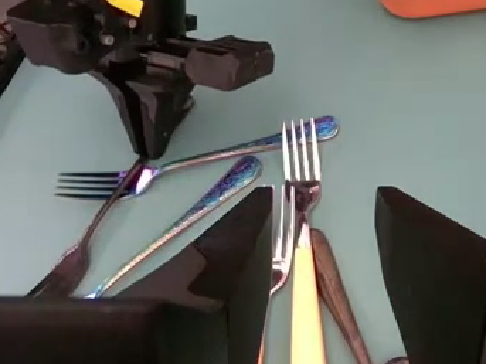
For the silver fork @ (x=92, y=184) to stay on its side of the gripper but get farther away, must it move left or right in the camera's view?
left
Relative to the silver fork @ (x=92, y=184), is steering to the left a move away from or toward it?
toward
